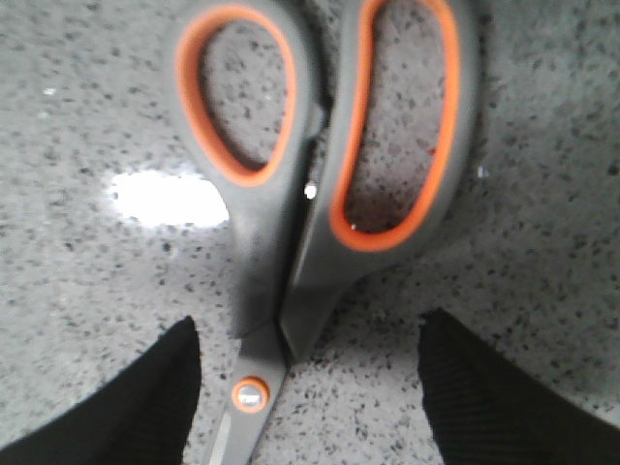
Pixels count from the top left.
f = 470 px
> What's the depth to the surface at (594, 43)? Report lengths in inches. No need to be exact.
Approx. 4 inches.
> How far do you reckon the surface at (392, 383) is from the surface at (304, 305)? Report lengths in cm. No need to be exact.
Approx. 4 centimeters.
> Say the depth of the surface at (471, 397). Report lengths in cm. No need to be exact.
Approx. 9 centimeters.
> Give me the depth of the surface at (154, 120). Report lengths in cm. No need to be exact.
Approx. 13 centimeters.
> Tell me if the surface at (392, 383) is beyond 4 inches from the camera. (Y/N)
Y.
